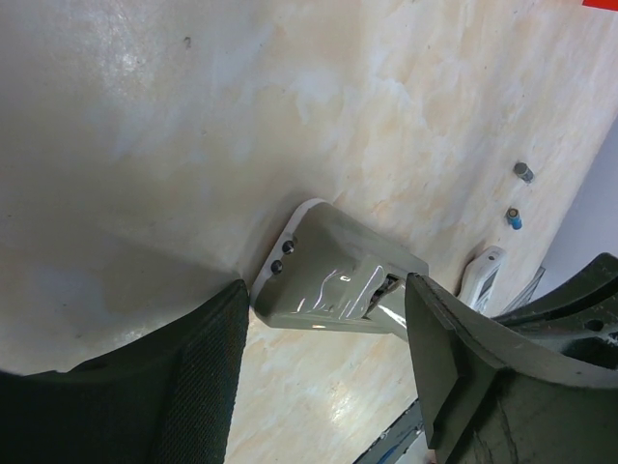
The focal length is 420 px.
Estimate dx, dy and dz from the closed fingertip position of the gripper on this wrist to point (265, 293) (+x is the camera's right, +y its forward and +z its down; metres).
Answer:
(-0.024, 0.003, 0.003)

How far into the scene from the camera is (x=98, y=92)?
89mm

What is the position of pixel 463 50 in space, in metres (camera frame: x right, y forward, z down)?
(0.071, 0.187, -0.083)

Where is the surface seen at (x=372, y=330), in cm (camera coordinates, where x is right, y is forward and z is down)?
(3.1, 20.0, 4.7)

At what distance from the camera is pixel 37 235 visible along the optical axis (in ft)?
0.308

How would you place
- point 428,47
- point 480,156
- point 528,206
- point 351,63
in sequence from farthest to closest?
point 528,206 → point 480,156 → point 428,47 → point 351,63

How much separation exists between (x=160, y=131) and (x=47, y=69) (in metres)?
0.027

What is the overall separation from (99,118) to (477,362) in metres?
0.094

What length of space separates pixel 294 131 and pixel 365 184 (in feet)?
0.181

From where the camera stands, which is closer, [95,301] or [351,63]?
[95,301]

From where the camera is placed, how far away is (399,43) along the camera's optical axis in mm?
151

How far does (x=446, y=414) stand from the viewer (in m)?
0.099

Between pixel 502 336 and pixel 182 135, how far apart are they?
0.304 ft

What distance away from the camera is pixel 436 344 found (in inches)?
4.26

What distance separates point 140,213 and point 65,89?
0.035 meters

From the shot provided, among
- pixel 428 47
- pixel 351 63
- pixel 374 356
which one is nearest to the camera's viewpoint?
pixel 351 63

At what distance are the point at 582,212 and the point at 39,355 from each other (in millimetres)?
812

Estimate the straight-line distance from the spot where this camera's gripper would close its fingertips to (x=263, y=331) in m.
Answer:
0.045

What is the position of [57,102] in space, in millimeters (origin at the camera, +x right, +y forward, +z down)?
(-50, 85, -26)

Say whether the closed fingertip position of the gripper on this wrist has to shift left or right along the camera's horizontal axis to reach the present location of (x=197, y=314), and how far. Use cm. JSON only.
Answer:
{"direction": "left", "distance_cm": 3.6}

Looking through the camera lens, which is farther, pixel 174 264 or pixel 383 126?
pixel 383 126

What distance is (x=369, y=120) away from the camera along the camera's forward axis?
16.1 centimetres

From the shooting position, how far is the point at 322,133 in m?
0.145

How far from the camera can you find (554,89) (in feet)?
1.033

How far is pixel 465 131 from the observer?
0.230m

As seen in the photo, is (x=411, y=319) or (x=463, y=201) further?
(x=463, y=201)

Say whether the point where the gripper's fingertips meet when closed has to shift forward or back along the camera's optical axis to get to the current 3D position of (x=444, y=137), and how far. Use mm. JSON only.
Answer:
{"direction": "forward", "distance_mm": 66}
